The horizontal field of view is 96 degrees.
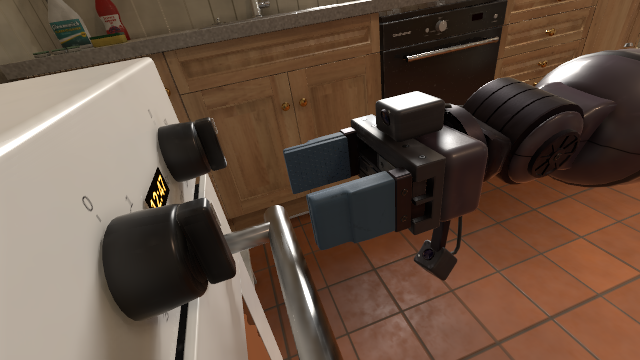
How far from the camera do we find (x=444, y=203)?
0.184m

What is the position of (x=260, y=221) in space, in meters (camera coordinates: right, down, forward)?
(-0.301, 0.210, 1.456)

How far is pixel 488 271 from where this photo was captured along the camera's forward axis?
1065 mm

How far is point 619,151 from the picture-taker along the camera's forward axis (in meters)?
0.227

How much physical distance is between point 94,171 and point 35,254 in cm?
4.1

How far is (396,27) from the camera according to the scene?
1134 millimetres

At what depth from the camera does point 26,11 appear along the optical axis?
107.3 cm

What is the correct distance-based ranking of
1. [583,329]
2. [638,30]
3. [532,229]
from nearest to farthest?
[583,329]
[532,229]
[638,30]

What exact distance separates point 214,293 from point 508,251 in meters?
1.262

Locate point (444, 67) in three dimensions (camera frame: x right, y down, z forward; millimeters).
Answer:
(556, -503, 1286)

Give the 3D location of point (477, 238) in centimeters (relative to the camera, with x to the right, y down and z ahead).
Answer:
(66.0, 24.5, 120.6)

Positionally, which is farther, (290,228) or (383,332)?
(383,332)

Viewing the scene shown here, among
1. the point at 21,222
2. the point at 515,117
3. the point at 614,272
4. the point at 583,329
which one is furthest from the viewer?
the point at 614,272

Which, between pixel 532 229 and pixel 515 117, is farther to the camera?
pixel 532 229

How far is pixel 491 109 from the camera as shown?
221mm

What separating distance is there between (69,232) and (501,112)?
0.828 feet

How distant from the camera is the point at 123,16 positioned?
1.323 meters

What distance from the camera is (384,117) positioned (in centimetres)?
19.6

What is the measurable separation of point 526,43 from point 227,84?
4.596ft

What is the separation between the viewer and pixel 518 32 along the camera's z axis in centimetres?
134.1

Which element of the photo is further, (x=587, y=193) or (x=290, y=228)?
(x=587, y=193)

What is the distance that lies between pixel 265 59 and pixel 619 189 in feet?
5.519

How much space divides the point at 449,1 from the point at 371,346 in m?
1.438
